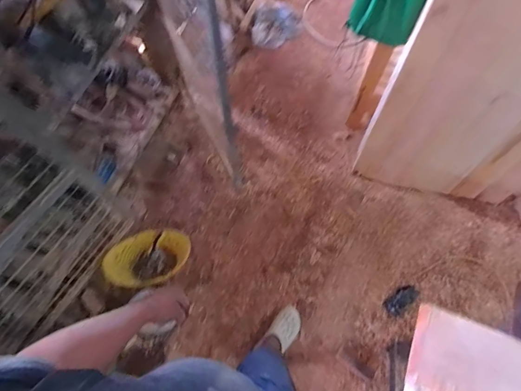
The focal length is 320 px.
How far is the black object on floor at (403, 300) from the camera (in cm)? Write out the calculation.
Edge pixels: (386, 312), (415, 287)
Actual size: about 16.7 cm
Size in pixels = sqrt((415 - 386)^2 + (312 - 287)^2) = 38 px
Depth = focal length * actual size / size in pixels = 320 * 16.7 / 38 = 140.6 cm
